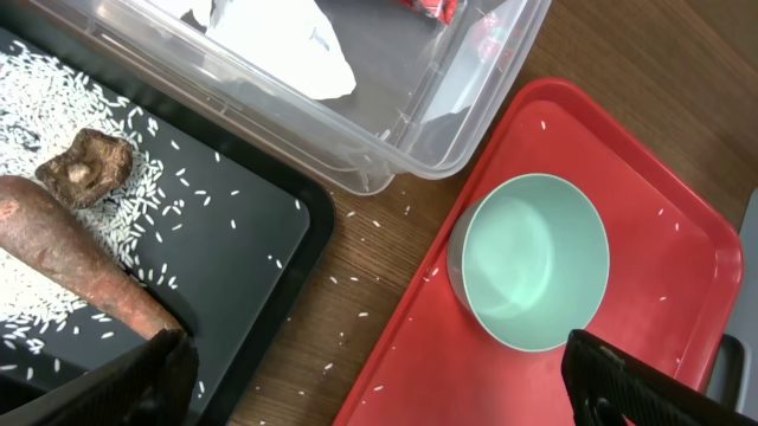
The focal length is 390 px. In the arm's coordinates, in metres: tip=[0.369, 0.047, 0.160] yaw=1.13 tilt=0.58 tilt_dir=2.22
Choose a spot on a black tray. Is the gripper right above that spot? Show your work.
Black tray: pixel (232, 299)
Going straight down, the gripper lands at: (305, 278)
Offset right in the picture ≈ -0.044 m
Offset up in the picture ≈ -0.014 m
Picture right, in the arm's axes = (cos(yaw), sin(yaw)) = (cos(1.13), sin(1.13)) = (0.427, 0.904)
Picture up, in the arm's axes = (-sin(yaw), cos(yaw)) = (-0.904, 0.427)
Move = offset right · picture right + offset up · picture up = -0.044 · (0.427, 0.904) + (-0.014) · (-0.904, 0.427) = (-0.006, -0.046) m
New position = tip + move = (0.369, 0.047) + (-0.006, -0.046) = (0.363, 0.001) m
Distance to move = √((-0.006)² + (-0.046)²) = 0.046 m
Lined up (within 0.02 m)? 0.046 ≥ 0.02, so no
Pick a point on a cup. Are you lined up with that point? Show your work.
Cup: pixel (527, 249)
Going straight down, the gripper lands at: (305, 278)
Offset right in the picture ≈ 0.178 m
Offset up in the picture ≈ 0.017 m
Picture right, in the arm's axes = (cos(yaw), sin(yaw)) = (cos(1.13), sin(1.13)) = (0.427, 0.904)
Picture up, in the arm's axes = (-sin(yaw), cos(yaw)) = (-0.904, 0.427)
Move = offset right · picture right + offset up · picture up = 0.178 · (0.427, 0.904) + 0.017 · (-0.904, 0.427) = (0.061, 0.168) m
New position = tip + move = (0.369, 0.047) + (0.061, 0.168) = (0.430, 0.215) m
Distance to move = √(0.061² + 0.168²) = 0.179 m
Lined up (within 0.02 m)? 0.179 ≥ 0.02, so no
